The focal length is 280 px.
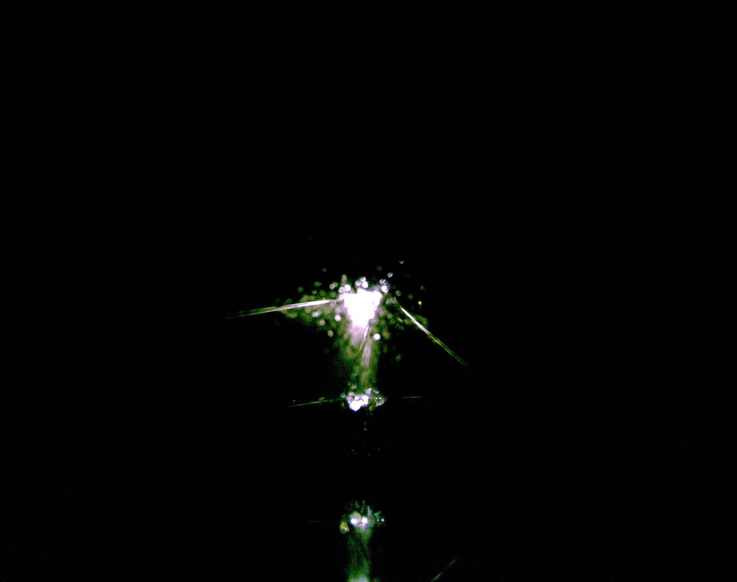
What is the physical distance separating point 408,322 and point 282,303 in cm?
5252

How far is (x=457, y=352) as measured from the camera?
617 centimetres

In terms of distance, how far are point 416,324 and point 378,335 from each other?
3593mm

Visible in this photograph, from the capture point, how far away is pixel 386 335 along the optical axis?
9.38 m

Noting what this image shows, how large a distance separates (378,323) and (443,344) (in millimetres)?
5852

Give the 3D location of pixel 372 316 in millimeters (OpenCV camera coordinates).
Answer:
(-100, 1657, 17285)

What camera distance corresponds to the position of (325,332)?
390 inches

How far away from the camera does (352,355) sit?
264 inches

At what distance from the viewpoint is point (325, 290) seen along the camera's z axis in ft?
102

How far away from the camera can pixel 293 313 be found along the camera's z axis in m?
19.0

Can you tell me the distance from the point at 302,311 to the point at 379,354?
49.3ft

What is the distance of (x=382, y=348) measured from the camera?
23.8 ft

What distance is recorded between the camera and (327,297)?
1222 inches

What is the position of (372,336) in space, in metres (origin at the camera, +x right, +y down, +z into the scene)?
(-0.02, 1.53, 9.02)

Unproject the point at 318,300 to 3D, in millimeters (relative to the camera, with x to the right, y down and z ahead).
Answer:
(-6226, 1215, 30855)

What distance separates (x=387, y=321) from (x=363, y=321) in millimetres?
1223

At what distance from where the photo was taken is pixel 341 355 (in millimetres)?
6606
